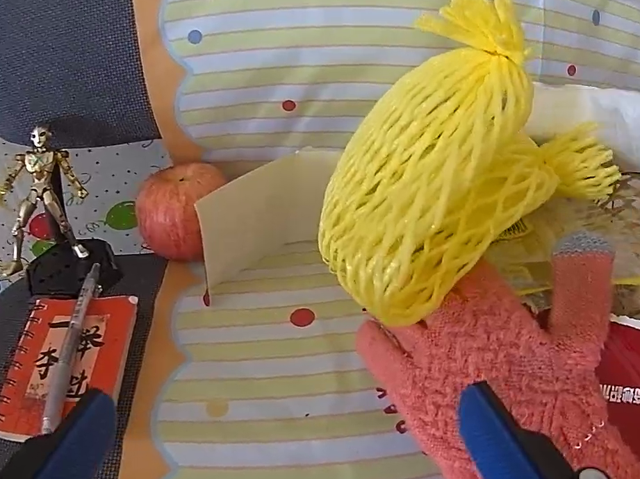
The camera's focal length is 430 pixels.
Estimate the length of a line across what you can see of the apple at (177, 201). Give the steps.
True size ≈ 7.2 cm
Edge pixels: (161, 256), (190, 162)
Size in the image = √((190 − 161)² + (256 − 162)²) = 98 px
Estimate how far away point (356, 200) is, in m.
0.16
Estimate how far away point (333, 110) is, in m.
0.28
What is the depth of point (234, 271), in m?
0.29
